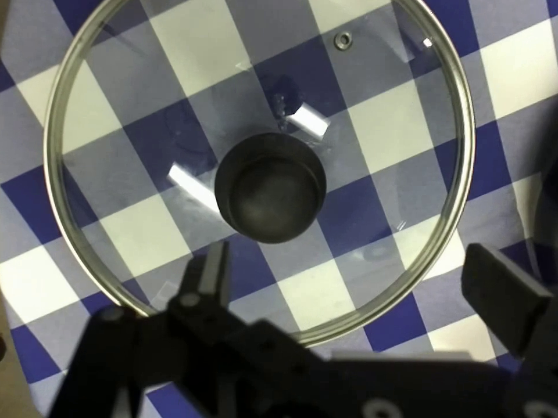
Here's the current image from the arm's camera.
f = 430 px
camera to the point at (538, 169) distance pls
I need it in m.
About 0.271 m.

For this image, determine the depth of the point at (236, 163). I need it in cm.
About 21.0 cm from the camera.

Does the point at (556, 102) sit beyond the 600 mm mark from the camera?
No

